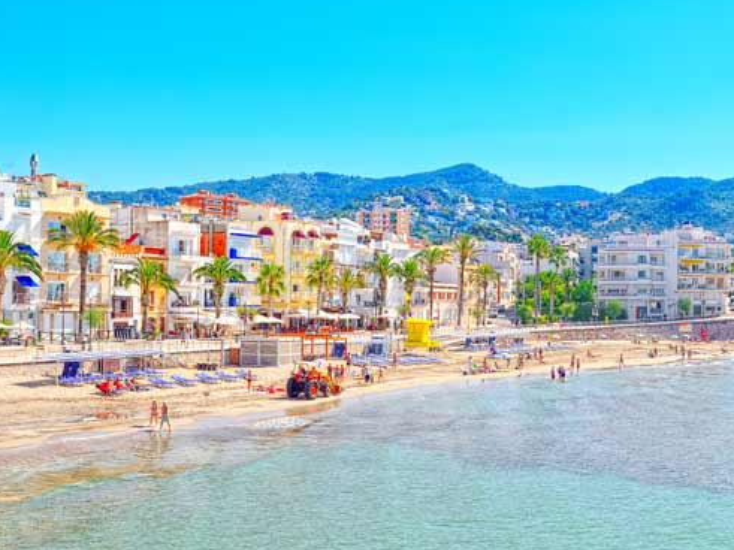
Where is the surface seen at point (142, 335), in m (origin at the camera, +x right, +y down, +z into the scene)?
(-16.56, 4.49, 78.42)

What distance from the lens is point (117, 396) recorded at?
56294mm

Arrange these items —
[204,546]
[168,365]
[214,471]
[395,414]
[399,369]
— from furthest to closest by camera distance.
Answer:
1. [399,369]
2. [168,365]
3. [395,414]
4. [214,471]
5. [204,546]

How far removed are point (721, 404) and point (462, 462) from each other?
29747 millimetres

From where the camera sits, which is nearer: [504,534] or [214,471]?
[504,534]

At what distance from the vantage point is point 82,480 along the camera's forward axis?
36.1 m

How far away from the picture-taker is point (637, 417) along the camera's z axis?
5686cm

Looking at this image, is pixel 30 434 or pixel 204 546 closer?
pixel 204 546

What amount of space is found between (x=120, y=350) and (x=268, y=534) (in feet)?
117

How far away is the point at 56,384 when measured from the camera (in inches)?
2245

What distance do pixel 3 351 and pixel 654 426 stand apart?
36862 mm

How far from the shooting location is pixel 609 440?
48060 mm

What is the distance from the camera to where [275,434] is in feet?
156

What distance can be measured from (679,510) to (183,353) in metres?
41.8

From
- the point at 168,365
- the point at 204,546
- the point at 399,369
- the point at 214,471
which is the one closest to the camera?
the point at 204,546

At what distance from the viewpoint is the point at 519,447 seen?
45250mm

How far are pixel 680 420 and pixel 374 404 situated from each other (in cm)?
1742

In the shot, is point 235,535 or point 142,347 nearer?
point 235,535

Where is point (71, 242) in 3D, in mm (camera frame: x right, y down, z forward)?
(-19250, -2138, 69181)

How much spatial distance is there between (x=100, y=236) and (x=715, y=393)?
1704 inches

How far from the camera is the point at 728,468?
132 ft

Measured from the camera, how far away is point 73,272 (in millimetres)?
73599

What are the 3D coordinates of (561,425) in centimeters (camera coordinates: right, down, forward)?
(1019, 785, 5308)
